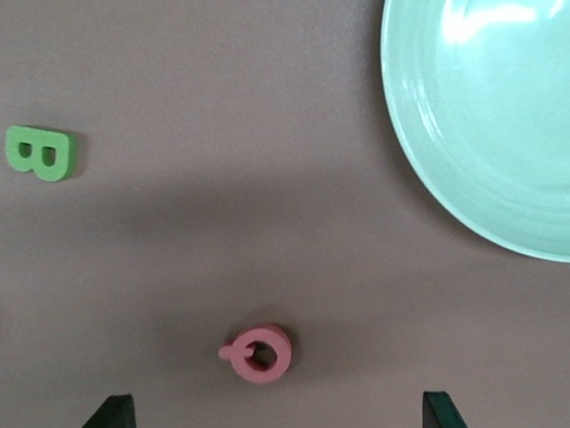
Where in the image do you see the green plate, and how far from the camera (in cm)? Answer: 560,96, 22.7cm
